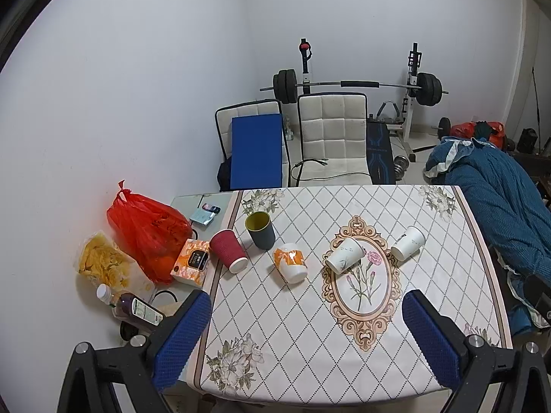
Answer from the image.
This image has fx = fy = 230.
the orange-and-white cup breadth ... 75 mm
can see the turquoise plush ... False
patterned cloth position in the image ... 304,344
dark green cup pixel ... 260,230
